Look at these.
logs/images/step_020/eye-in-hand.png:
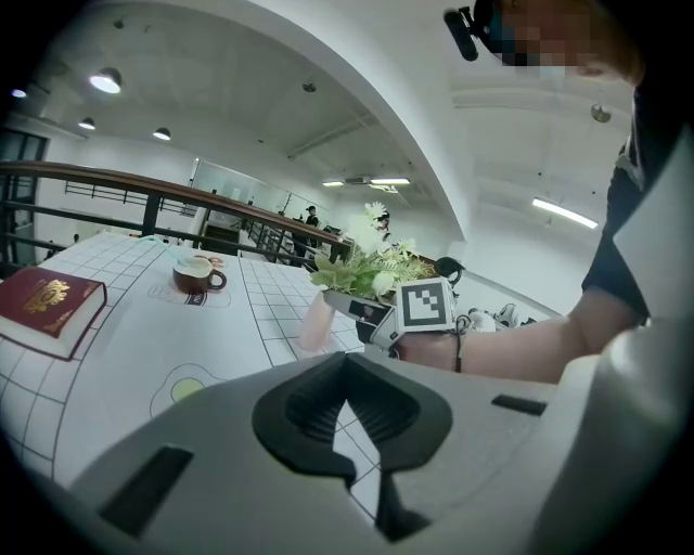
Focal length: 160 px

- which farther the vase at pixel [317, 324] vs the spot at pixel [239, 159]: spot at pixel [239, 159]
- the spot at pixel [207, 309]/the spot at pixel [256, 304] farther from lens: spot at pixel [256, 304]
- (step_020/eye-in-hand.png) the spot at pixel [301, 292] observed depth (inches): 23.4
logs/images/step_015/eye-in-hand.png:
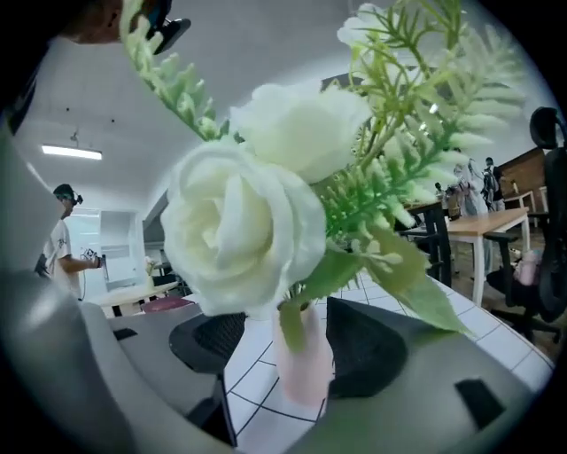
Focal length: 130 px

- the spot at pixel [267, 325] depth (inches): 10.6
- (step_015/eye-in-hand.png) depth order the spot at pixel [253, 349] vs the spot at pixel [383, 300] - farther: spot at pixel [383, 300]
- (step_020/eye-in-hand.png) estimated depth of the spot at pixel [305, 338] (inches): 12.3
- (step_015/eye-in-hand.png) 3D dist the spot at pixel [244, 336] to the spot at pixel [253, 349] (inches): 2.2
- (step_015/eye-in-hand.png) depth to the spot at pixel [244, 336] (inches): 9.3
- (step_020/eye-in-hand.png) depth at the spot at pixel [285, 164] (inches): 181.4
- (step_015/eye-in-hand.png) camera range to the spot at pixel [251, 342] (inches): 8.4
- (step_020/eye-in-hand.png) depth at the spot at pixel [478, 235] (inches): 128.8
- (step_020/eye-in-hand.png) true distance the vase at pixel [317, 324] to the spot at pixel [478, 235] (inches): 177.9
